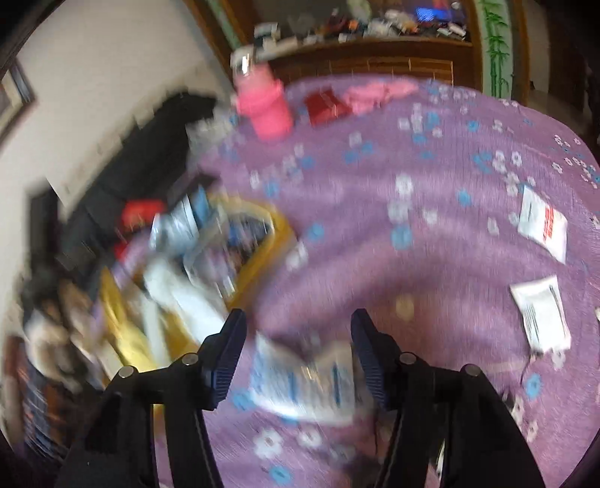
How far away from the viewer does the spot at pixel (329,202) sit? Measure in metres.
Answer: ~0.266 m
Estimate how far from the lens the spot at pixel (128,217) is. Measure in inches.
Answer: ~32.0 in
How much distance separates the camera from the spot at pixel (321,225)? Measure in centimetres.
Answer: ~25.0 cm
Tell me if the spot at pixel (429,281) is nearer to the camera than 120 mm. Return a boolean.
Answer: False
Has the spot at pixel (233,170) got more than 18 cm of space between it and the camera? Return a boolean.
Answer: True
